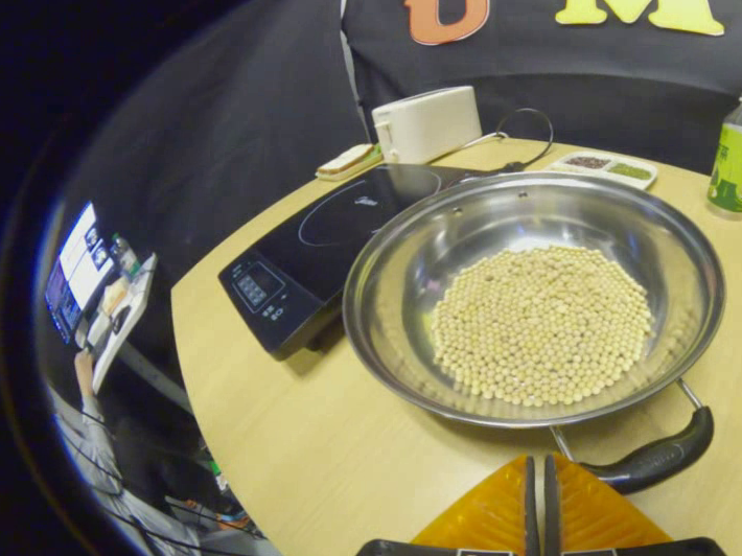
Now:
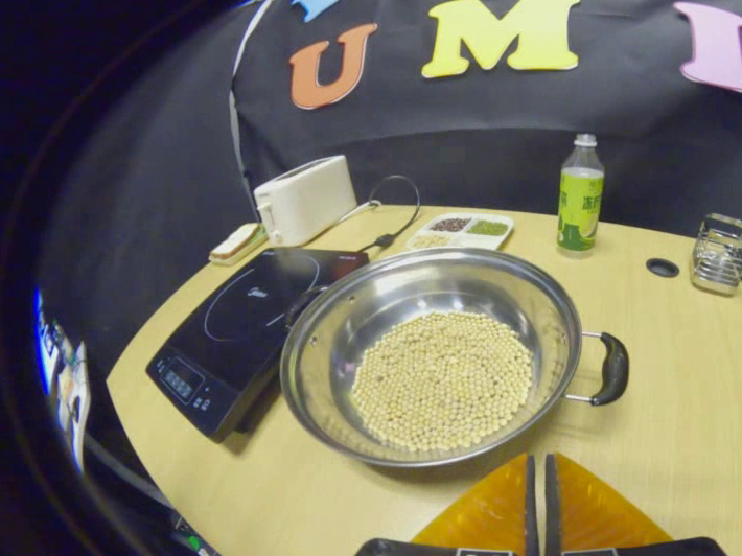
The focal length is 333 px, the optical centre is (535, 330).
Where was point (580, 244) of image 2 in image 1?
[734, 204]
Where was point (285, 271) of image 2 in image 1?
[398, 187]
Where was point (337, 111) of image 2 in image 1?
[461, 48]
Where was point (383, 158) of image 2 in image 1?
[512, 95]
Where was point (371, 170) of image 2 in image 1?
[499, 105]
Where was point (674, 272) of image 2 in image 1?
out of view
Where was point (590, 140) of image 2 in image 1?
out of view
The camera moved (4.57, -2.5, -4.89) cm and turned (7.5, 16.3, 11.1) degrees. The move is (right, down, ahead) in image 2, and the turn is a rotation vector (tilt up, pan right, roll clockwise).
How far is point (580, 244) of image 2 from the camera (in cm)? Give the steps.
In image 1: (734, 204)
Lens distortion: too large to triangulate
Estimated depth ≈ 48.6 cm
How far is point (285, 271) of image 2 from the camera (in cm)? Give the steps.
In image 1: (398, 187)
Lens distortion: too large to triangulate
Estimated depth ≈ 37.4 cm
